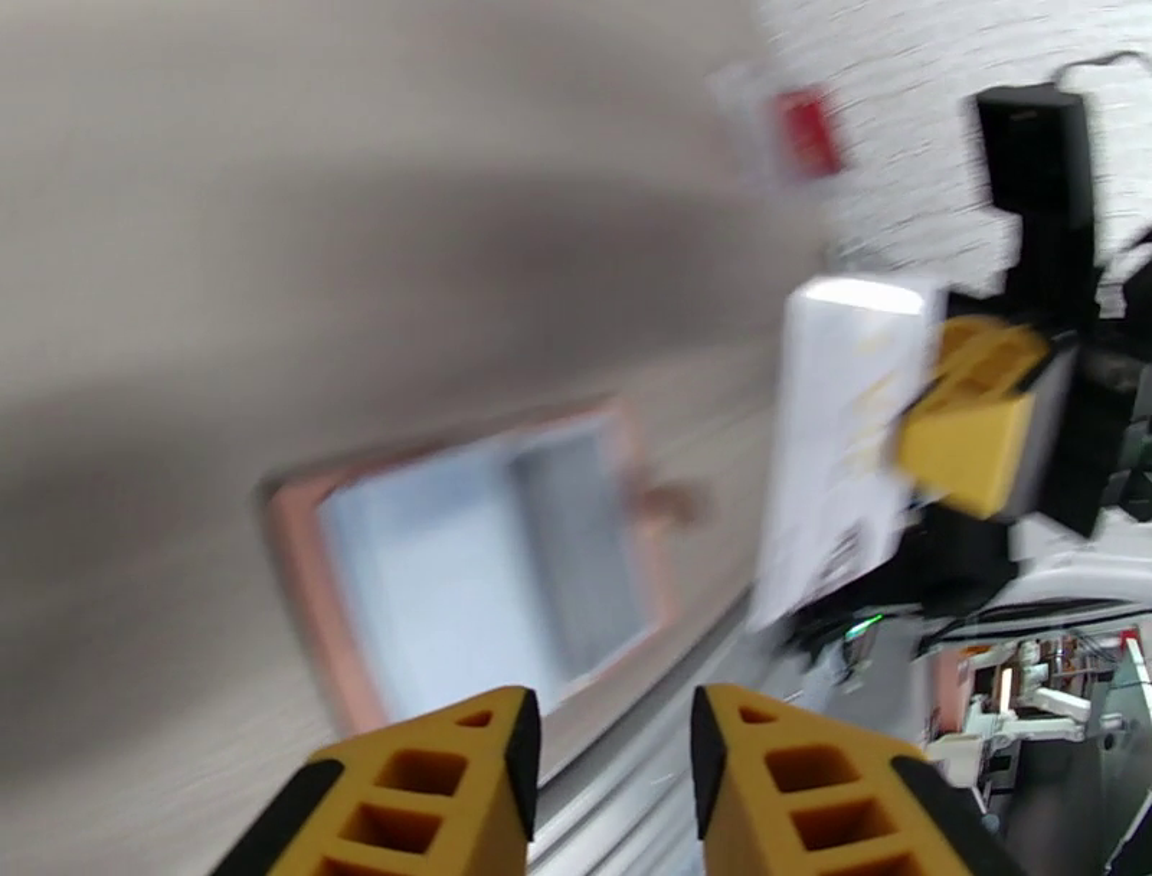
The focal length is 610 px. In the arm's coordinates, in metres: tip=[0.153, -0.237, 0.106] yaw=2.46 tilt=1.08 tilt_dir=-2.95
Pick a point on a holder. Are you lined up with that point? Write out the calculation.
Holder: at (303, 577)
Spot straight below the gripper: (336, 651)
Error right in the picture ≈ -0.011 m
Error up in the picture ≈ 0.022 m
Picture right, in the arm's axes = (cos(yaw), sin(yaw)) = (cos(2.46), sin(2.46)) = (-0.777, 0.630)
Picture up, in the arm's axes = (-sin(yaw), cos(yaw)) = (-0.630, -0.777)
Move = error right * picture right + error up * picture up = -0.011 * (-0.777, 0.630) + 0.022 * (-0.630, -0.777) = (-0.005, -0.024) m
Goal = tip + move = (0.153, -0.237) + (-0.005, -0.024) = (0.148, -0.261) m
Length of the move = sqrt((-0.005)^2 + (-0.024)^2) = 0.025 m
Lined up (within 0.02 m)? 0.025 >= 0.02, so no
